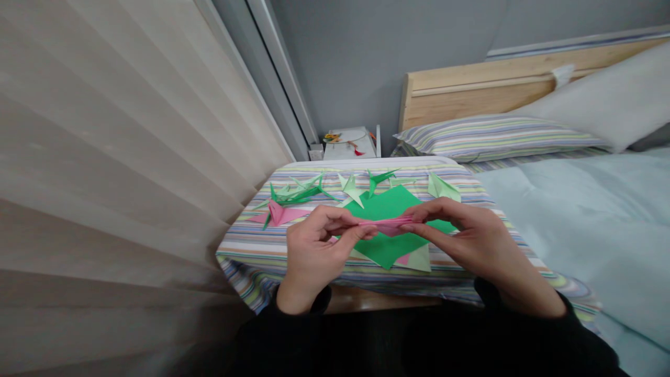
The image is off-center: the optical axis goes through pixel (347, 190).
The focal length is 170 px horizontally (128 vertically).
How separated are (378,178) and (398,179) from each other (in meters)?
0.04

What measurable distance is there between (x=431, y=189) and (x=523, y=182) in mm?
315

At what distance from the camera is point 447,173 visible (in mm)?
384

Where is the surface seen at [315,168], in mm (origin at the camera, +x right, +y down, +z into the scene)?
(-87, -80, 456)

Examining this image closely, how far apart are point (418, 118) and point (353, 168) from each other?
806 millimetres

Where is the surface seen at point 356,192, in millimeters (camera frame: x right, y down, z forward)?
(18, 6, 352)

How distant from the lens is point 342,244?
6.81 inches

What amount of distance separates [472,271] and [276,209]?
11.92 inches

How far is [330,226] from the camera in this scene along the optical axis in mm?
194

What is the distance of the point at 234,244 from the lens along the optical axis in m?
0.29

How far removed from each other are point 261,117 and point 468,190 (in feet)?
2.02

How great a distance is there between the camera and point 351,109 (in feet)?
3.54

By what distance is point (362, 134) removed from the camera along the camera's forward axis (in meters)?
0.93

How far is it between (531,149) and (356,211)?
0.84 metres

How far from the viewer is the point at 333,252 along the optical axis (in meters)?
0.17

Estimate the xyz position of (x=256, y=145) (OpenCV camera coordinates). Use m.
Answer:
(-0.251, -0.164, 0.456)

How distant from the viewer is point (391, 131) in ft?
4.00

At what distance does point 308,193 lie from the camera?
35.5cm
